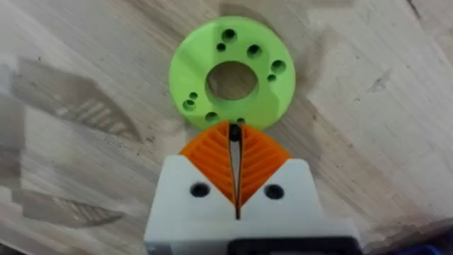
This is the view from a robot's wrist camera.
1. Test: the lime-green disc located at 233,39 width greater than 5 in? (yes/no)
No
